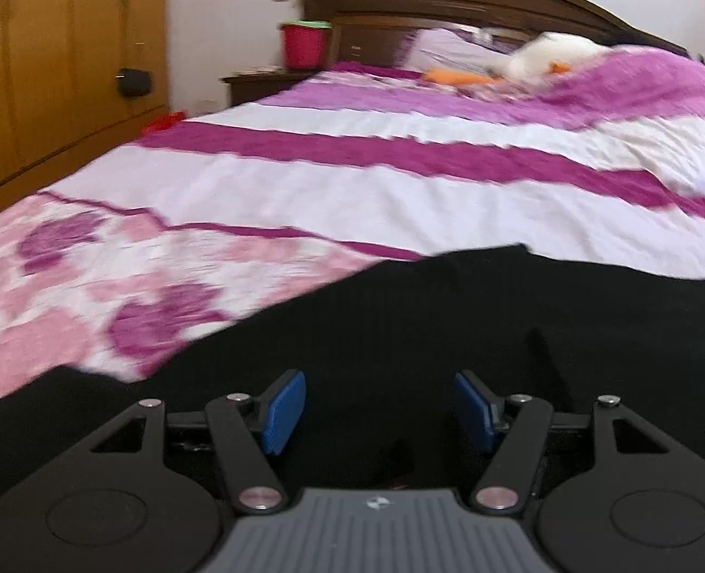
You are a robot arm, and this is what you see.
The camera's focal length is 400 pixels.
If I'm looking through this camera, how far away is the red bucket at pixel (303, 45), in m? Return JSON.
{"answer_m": 1.732}
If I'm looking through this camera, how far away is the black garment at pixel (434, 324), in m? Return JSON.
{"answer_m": 0.223}
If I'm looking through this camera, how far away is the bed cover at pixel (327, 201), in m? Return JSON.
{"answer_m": 0.391}
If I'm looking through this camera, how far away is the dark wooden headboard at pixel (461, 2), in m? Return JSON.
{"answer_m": 1.582}
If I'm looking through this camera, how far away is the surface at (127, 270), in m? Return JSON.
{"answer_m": 0.289}
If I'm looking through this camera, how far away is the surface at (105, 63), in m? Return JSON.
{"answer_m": 1.573}
